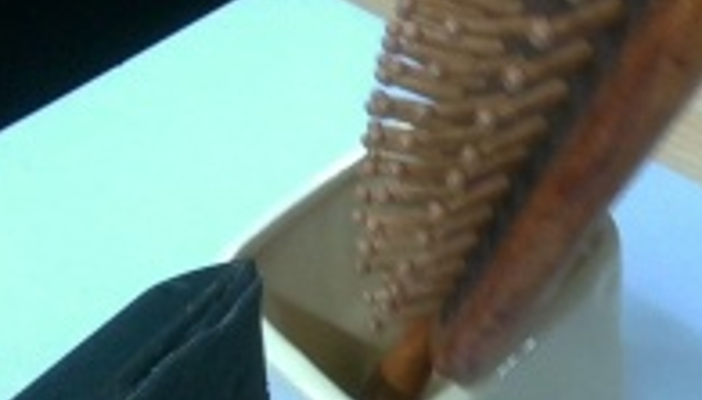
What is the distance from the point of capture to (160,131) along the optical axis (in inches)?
17.52

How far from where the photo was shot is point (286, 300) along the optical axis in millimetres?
221

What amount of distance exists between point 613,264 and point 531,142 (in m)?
0.083

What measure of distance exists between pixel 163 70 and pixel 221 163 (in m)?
0.101

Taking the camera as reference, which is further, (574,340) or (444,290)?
(574,340)

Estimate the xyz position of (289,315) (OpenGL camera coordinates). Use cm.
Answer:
(-1.6, -3.2, -22.3)

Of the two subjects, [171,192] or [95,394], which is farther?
[171,192]

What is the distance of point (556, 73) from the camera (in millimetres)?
107

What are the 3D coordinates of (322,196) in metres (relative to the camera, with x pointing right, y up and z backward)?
(-0.007, 0.001, -0.218)

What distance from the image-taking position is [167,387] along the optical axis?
0.234ft

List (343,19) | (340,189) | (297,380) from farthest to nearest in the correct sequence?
(343,19)
(340,189)
(297,380)

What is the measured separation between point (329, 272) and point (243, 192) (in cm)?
17.1

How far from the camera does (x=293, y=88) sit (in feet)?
1.458

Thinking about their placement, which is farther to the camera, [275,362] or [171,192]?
[171,192]

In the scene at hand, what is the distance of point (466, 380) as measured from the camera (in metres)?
0.152

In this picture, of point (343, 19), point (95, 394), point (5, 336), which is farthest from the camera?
point (343, 19)

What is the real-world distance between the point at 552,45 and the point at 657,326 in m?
0.204

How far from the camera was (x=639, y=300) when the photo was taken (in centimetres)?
28.9

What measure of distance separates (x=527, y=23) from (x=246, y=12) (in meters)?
0.425

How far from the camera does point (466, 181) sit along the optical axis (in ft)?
0.383

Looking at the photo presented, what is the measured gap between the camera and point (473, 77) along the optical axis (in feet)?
0.347

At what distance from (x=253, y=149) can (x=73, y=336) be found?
4.81 inches

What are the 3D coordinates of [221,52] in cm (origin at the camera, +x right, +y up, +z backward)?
(-7.2, 8.5, -48.6)
